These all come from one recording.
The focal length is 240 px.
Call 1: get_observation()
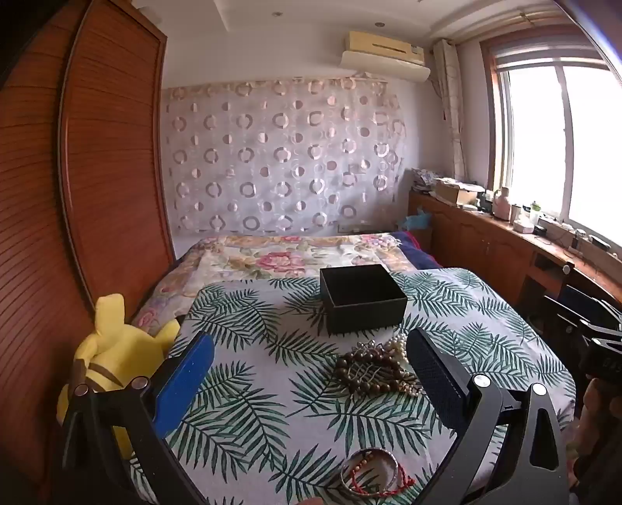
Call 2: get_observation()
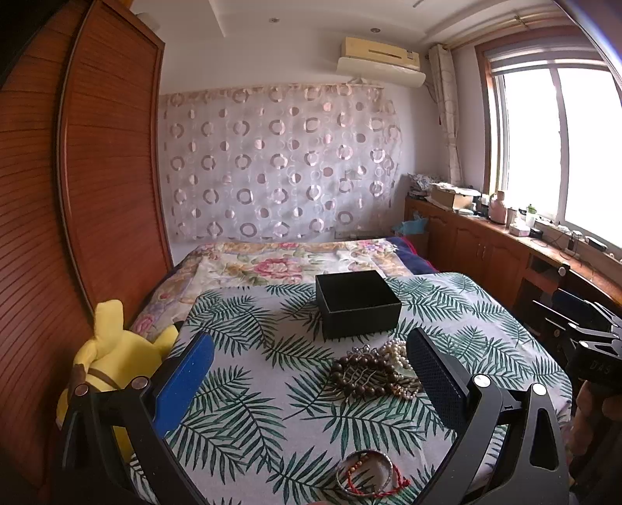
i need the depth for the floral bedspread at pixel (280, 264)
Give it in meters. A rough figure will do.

1.34 m.

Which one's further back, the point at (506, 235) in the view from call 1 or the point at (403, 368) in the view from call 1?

The point at (506, 235) in the view from call 1.

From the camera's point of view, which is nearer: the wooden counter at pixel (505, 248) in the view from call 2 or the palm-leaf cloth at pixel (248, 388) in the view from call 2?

The palm-leaf cloth.

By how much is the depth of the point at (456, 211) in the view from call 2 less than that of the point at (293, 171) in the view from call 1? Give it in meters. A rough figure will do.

0.45 m.

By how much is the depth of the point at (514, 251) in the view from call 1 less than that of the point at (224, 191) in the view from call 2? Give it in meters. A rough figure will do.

0.99 m.

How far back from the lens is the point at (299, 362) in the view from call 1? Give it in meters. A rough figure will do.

0.33 m.

